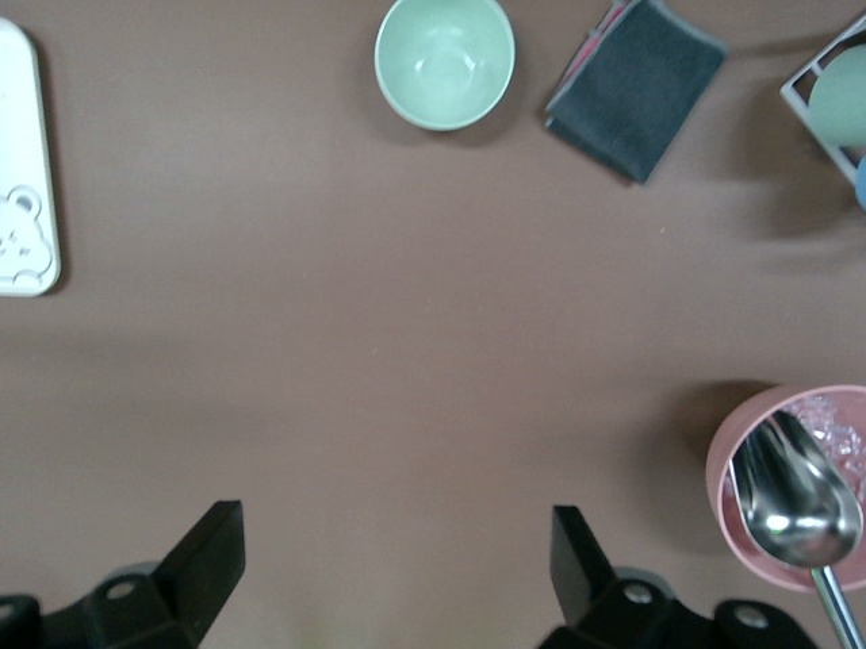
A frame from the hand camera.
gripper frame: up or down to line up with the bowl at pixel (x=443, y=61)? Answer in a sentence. To aim directly at the bowl at pixel (x=443, y=61), the end effector must shift, in its own frame, up.
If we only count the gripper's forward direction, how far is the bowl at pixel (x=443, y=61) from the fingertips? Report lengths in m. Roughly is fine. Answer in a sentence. In the gripper's forward direction, the gap from the tips to the bowl at pixel (x=443, y=61) measures 0.35 metres.
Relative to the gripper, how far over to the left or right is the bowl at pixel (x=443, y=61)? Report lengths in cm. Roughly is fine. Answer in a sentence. The left-right offset of the bowl at pixel (x=443, y=61) with respect to the end effector is 2 centimetres to the right.
